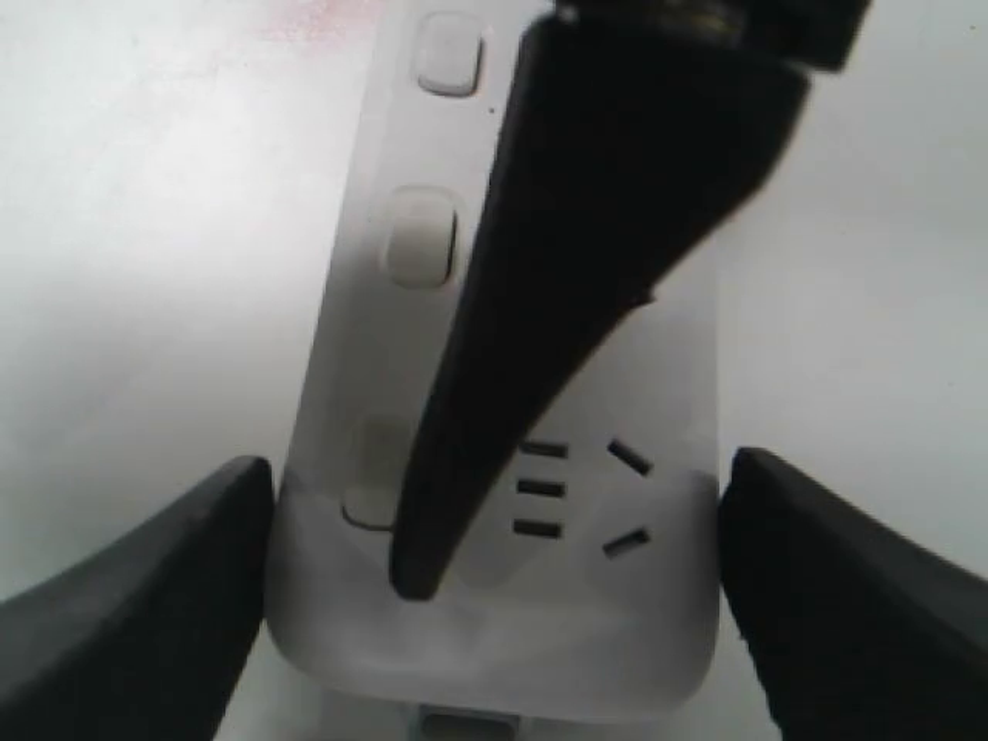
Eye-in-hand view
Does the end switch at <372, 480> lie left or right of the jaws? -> left
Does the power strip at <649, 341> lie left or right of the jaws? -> right
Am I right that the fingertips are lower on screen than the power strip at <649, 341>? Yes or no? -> Yes
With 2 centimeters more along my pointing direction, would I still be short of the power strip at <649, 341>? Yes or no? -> No
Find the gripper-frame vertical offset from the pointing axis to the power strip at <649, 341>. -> Up: 3.0 centimeters
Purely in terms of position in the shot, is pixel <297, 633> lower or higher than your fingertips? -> Lower
